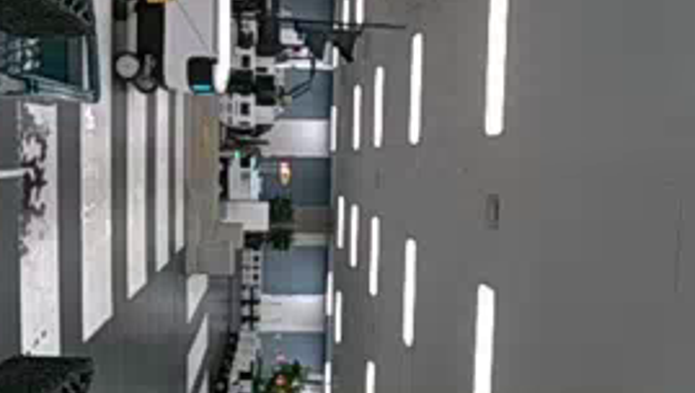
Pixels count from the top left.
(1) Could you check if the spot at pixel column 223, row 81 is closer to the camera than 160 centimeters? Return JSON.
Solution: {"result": false}
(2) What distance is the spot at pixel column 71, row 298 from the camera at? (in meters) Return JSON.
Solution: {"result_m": 2.781}
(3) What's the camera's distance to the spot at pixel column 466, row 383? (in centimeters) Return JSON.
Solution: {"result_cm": 477.0}
